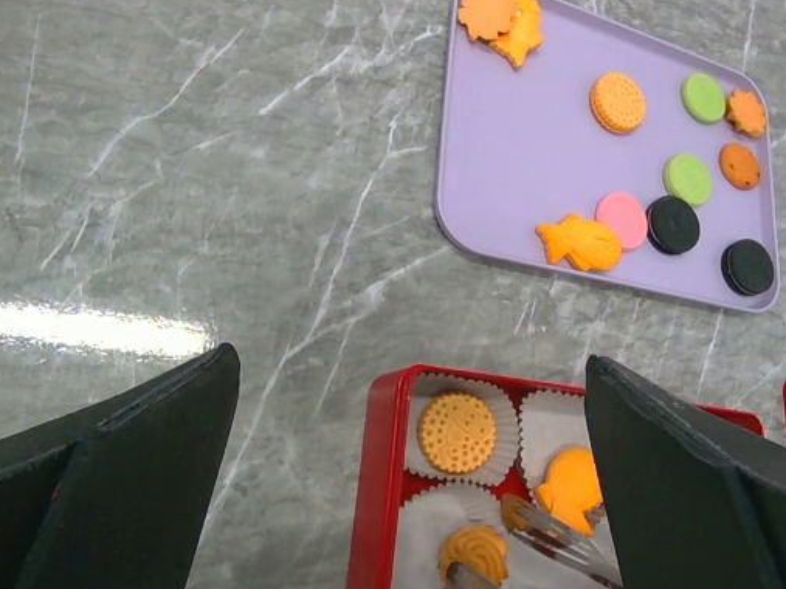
Q: Compare the depth of the purple tray and the red box at pixel (389, 484); which is closer to the camera?
A: The red box
Q: I'd like to know the distance between the purple tray at pixel (526, 157) and the red box at pixel (389, 484). Answer in inches. A rough figure will do. Don't use digits.
A: Ten inches
Q: Measure the orange fish-shaped cookie at pixel (588, 244) for me, longest side. Answer in inches. A rough figure will do. Don't use digits.
A: Two inches
